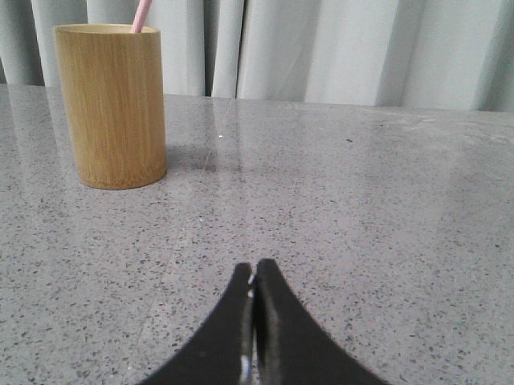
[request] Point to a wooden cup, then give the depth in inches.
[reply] (113, 105), 12 in
